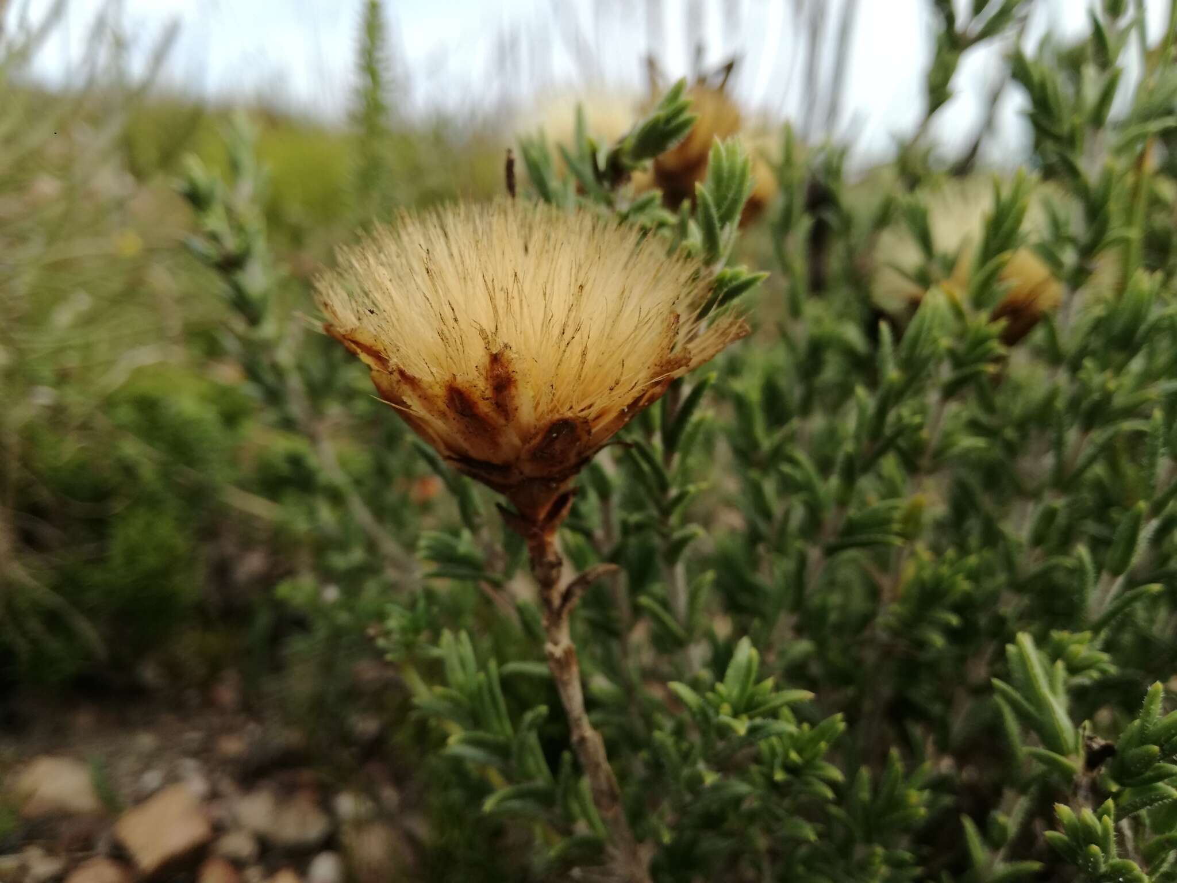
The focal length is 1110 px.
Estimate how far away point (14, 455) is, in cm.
48.5
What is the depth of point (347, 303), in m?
0.253
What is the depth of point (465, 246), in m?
0.247
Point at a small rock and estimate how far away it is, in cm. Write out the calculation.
Position in the image: (164, 829)
Endpoints: (125, 848), (203, 810)
Apparent size = sqrt((203 - 125)^2 + (848 - 810)^2) = 87 px
True size ≈ 3.0 cm
Depth = focal length * true size / apparent size = 1110 * 3.0 / 87 = 38.3 cm
